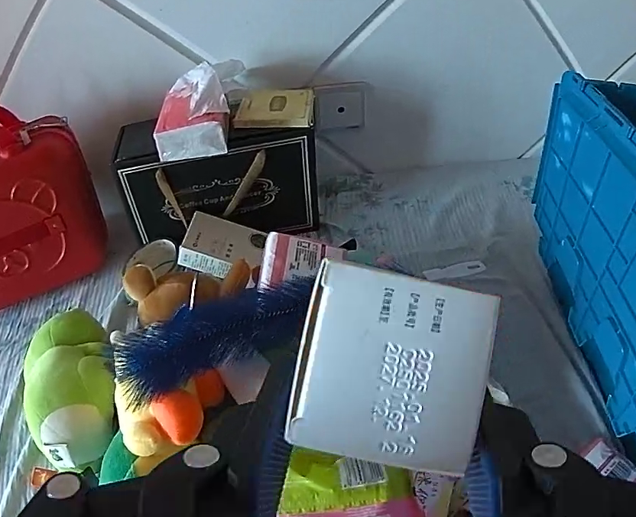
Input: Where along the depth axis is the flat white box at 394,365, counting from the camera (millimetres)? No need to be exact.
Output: 82mm
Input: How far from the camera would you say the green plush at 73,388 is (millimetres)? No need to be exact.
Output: 388mm
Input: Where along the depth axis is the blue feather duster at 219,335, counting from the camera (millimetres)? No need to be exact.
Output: 375mm
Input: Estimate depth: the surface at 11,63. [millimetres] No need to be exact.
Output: 574mm
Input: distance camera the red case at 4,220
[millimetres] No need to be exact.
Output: 545mm
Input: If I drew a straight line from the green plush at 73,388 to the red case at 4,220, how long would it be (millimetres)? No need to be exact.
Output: 309mm
